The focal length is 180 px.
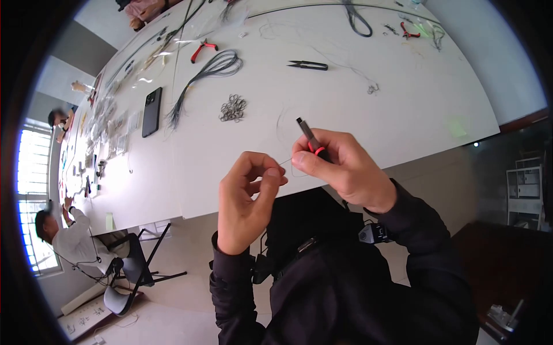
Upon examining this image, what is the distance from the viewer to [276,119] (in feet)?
1.180

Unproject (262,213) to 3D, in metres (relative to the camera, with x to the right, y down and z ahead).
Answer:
(-0.028, 0.034, 0.191)

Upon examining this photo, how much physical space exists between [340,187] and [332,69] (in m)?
0.339

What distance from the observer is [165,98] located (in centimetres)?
40.0

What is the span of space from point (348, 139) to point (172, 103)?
48.7 cm

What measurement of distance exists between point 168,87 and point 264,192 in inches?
20.15

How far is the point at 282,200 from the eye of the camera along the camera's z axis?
508 mm

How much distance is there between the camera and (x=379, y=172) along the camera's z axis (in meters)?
0.176

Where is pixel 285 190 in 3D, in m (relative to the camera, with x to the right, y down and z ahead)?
(-0.006, 0.017, 0.353)

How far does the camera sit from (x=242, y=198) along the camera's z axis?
194 mm

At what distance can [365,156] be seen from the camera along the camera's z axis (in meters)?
0.179

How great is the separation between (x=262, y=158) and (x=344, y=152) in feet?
0.315

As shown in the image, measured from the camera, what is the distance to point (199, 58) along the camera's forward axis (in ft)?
1.291

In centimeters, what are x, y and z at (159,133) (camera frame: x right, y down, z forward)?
(-36.8, -13.9, 39.4)

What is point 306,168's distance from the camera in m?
0.186

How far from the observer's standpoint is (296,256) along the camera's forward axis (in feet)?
1.439
